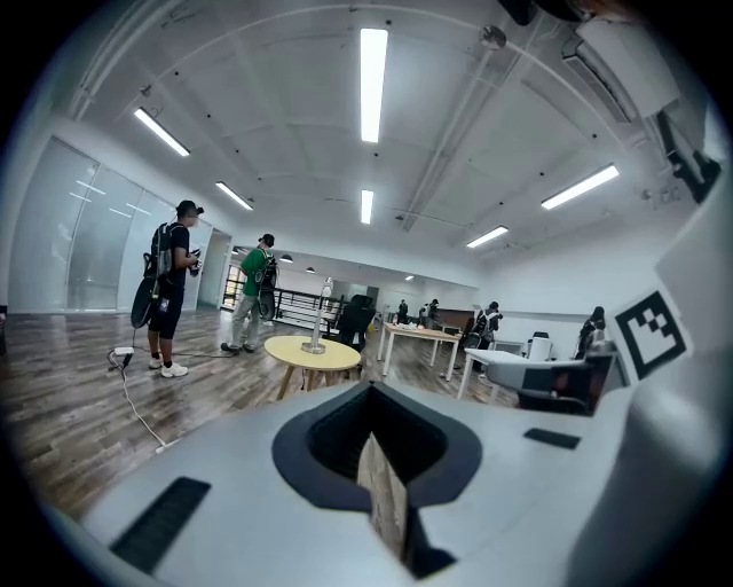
further back: the point at <466, 258> or the point at <401, 373>:
The point at <466, 258>
nearer item, the point at <280, 350> vs the point at <266, 192>:
The point at <280, 350>
depth to the point at <276, 330>:
3.75 m
the point at <407, 243> depth:
4.82 m
camera-to-point at <479, 302> distance:
4.89 m
line length the point at <266, 192> to the point at <280, 350>:
5.32 m
